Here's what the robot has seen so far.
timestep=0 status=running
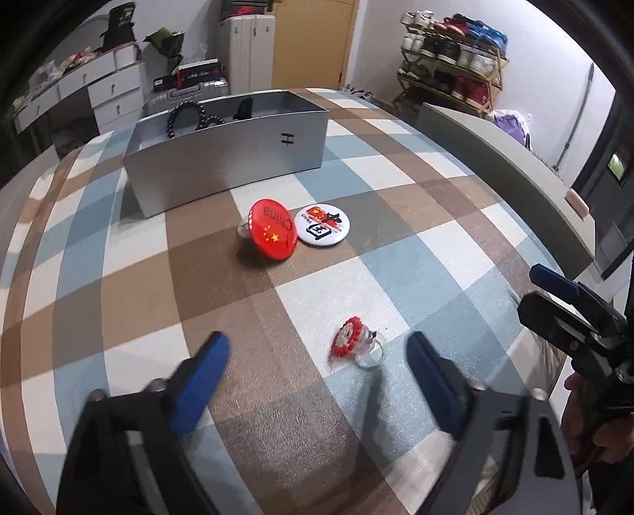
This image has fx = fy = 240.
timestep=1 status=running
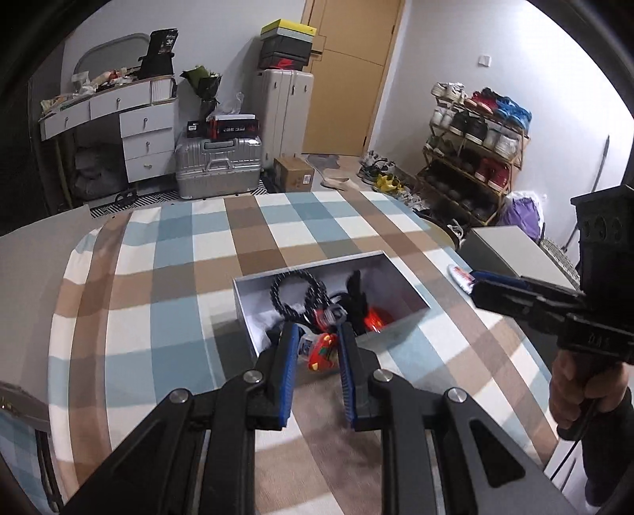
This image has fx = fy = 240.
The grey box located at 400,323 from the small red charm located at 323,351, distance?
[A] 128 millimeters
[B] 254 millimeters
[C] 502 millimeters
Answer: A
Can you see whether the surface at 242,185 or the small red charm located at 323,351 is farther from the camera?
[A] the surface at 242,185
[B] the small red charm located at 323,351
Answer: A
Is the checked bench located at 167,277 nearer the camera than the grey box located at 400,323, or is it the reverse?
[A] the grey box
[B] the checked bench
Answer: A
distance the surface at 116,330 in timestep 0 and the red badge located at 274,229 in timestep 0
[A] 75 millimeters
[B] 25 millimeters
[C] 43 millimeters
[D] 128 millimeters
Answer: D
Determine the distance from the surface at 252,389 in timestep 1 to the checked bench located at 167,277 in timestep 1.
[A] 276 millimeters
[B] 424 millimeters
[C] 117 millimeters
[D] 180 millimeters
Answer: A
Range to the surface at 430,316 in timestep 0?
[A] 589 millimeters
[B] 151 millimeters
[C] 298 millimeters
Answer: B
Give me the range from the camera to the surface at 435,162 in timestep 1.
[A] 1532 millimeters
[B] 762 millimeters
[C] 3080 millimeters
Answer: A
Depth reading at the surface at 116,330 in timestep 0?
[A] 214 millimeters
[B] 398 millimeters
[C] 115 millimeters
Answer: C
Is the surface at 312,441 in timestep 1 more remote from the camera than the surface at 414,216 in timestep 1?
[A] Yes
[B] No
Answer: B
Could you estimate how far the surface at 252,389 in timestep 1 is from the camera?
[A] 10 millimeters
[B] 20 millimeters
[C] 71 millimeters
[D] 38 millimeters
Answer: C
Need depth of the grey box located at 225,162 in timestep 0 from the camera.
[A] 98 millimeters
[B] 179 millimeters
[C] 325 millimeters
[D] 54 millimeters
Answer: B
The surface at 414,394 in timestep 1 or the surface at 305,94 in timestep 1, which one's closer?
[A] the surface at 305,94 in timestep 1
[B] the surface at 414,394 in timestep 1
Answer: B
